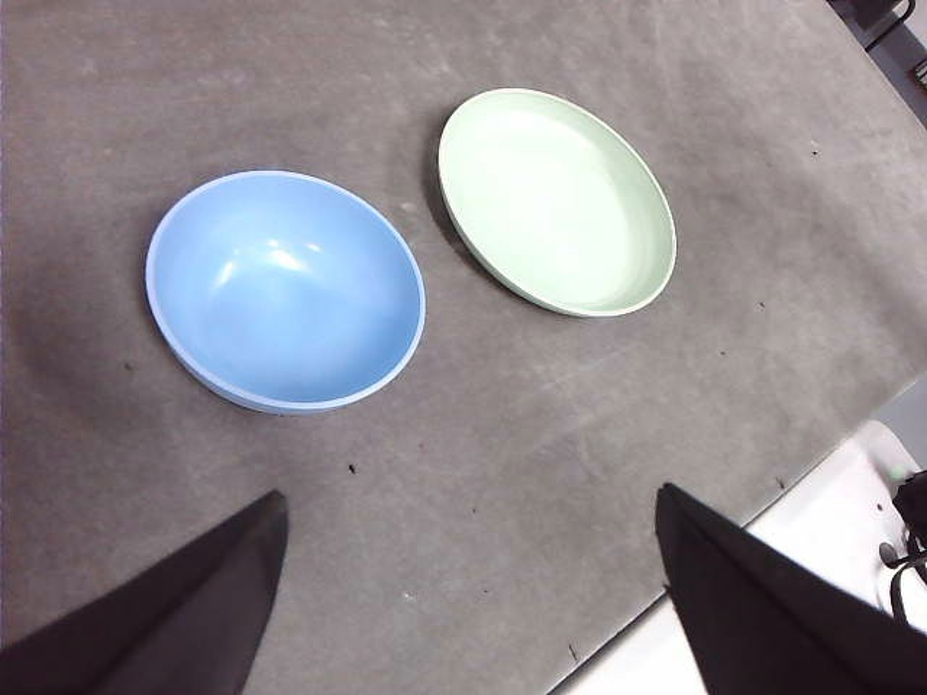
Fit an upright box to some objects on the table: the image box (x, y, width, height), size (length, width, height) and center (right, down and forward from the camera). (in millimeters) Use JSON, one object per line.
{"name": "blue bowl", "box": [146, 171, 280, 243], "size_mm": [133, 131, 57], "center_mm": [-94, -23, 356]}
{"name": "light green plate", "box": [439, 88, 236, 229], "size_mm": [190, 190, 21], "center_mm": [70, -113, 503]}

